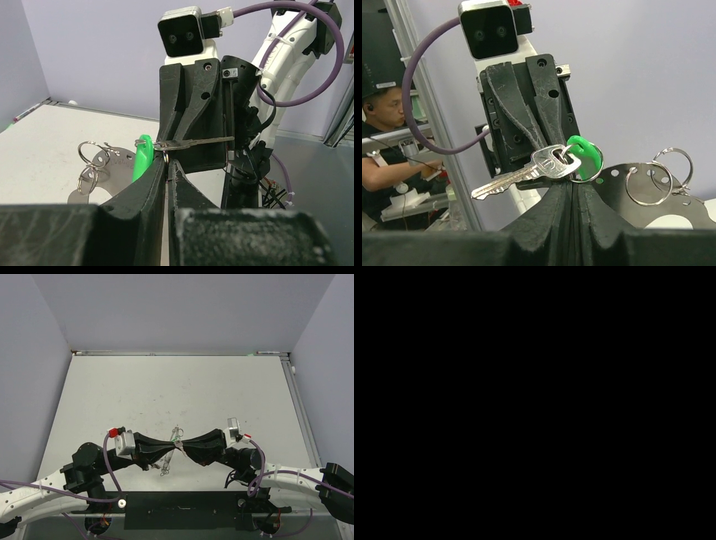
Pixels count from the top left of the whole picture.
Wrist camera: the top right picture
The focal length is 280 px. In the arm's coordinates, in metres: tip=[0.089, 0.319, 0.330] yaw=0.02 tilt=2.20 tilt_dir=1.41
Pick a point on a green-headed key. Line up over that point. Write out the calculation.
Green-headed key: pixel (583, 154)
Where the gripper would land: (571, 184)
Offset right in the picture ~ 0.009 m
Offset up in the picture ~ 0.011 m
Picture right, in the arm's axes = (cos(yaw), sin(yaw)) = (cos(0.02), sin(0.02)) = (1.000, 0.020)
Picture up, in the arm's axes = (-sin(yaw), cos(yaw)) = (-0.020, 1.000)
Move = offset right * picture right + offset up * picture up = 0.009 * (1.000, 0.020) + 0.011 * (-0.020, 1.000) = (0.009, 0.011) m
Target = tip + move = (0.089, 0.319) + (0.009, 0.011) = (0.098, 0.330) m
Distance to move = sqrt(0.009**2 + 0.011**2) = 0.014 m
Lined up to begin with (within 0.02 m)? 0.014 < 0.02, so yes
